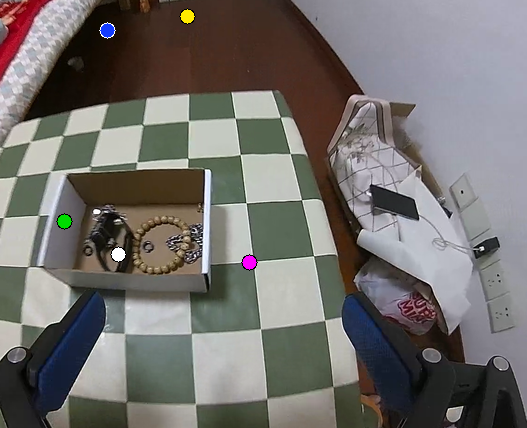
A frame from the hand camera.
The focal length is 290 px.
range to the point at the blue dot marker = 143.1 centimeters
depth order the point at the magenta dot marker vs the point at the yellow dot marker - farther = the point at the yellow dot marker
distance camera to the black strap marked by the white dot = 32.0 centimeters
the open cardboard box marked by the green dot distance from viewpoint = 28.3 centimeters
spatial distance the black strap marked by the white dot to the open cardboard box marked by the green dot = 7.8 centimeters
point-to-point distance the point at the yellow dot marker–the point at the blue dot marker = 55.9 centimeters
